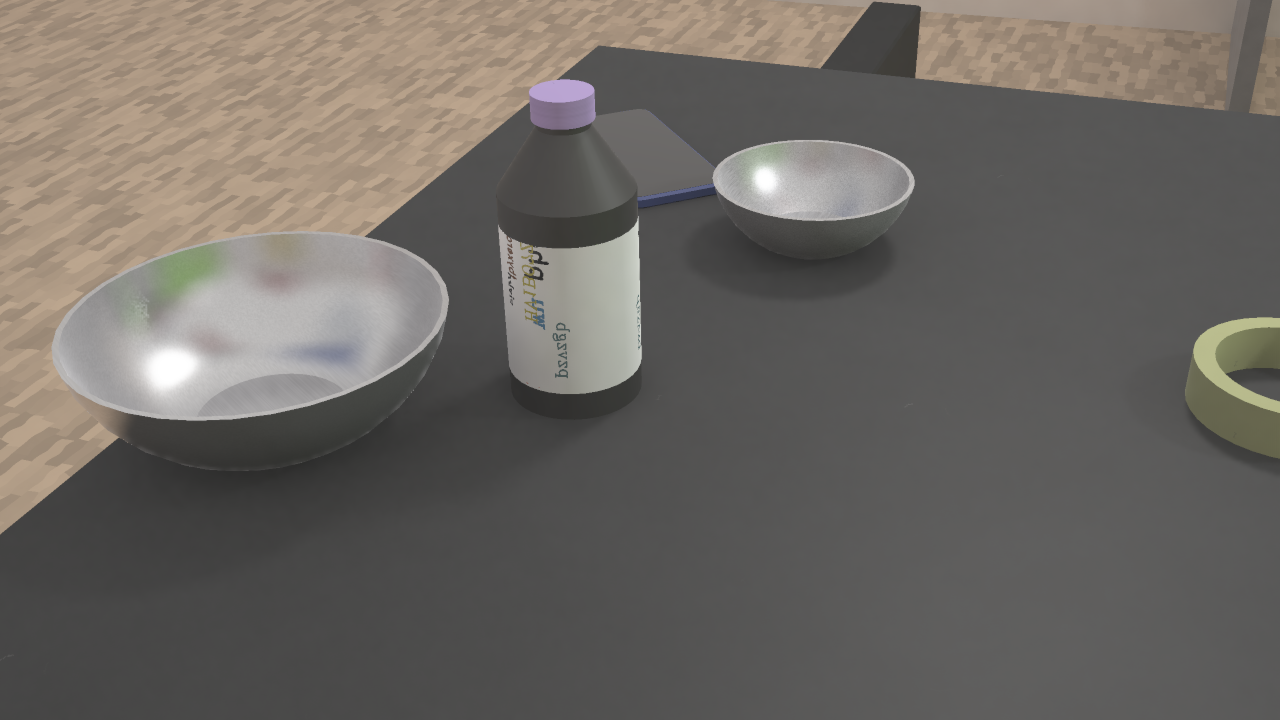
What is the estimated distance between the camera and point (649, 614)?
58.2cm

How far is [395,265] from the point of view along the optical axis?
742 mm

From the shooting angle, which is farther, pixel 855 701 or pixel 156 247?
pixel 156 247

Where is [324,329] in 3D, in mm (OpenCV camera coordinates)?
(-167, -16, 757)

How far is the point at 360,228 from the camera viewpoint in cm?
235.8

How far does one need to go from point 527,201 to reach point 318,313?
0.166m

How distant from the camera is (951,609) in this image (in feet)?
1.904

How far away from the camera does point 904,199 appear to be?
2.705 ft

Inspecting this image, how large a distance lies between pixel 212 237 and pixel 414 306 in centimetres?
172.1

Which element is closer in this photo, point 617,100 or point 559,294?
point 559,294

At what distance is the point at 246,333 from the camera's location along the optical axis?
75.5 cm

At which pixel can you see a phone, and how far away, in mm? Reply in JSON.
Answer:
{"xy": [656, 158], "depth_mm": 968}

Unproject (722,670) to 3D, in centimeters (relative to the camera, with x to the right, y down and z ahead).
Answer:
(3.2, 12.0, 55.3)

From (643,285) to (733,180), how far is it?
0.103 meters

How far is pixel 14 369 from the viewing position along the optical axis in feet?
6.523

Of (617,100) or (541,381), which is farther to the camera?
(617,100)

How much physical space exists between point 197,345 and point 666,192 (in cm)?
32.0

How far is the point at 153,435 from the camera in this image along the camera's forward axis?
616 millimetres

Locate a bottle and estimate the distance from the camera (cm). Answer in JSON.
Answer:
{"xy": [570, 262], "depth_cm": 66.3}
